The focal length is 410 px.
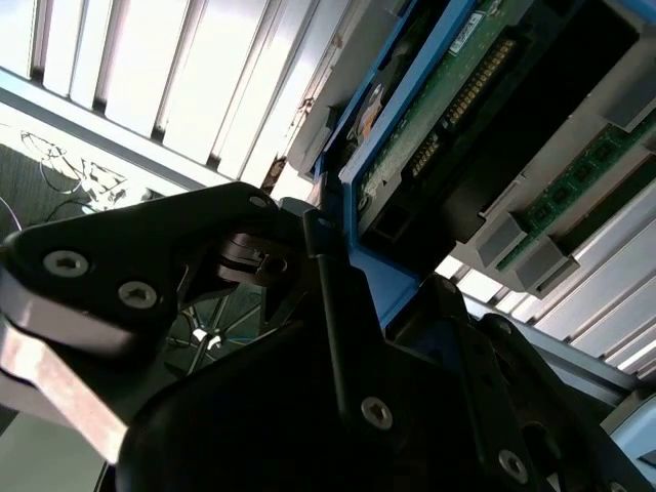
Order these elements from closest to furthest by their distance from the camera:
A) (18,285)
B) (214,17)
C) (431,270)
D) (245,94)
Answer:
(18,285)
(431,270)
(214,17)
(245,94)

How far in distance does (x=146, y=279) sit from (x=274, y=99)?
204mm

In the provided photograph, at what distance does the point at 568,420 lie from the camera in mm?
99

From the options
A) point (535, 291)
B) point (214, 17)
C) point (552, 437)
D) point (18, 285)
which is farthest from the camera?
point (535, 291)

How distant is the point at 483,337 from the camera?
0.333 feet

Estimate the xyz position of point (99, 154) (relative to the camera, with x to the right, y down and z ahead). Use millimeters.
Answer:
(-157, -62, 278)

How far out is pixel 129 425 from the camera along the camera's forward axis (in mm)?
59

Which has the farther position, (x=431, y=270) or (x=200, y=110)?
(x=200, y=110)

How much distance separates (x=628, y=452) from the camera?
1.172 ft

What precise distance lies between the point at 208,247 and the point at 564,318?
1.068 ft

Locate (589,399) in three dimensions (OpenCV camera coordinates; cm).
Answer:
(25.0, 14.8, 38.2)

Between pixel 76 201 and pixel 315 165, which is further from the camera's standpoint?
pixel 76 201

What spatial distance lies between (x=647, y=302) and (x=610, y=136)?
0.164 m

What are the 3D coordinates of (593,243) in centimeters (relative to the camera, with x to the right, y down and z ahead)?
(19.3, 0.0, 29.0)

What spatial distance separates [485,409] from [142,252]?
7.3 centimetres

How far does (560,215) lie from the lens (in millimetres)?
246

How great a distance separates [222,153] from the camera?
0.275 m

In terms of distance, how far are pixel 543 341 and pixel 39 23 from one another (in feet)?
1.409

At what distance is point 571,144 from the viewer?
241 mm

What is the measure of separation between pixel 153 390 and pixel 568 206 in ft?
0.824

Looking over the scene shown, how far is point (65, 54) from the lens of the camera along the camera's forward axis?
24.6cm

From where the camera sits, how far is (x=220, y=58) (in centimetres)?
24.3

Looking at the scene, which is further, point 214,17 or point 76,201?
point 76,201
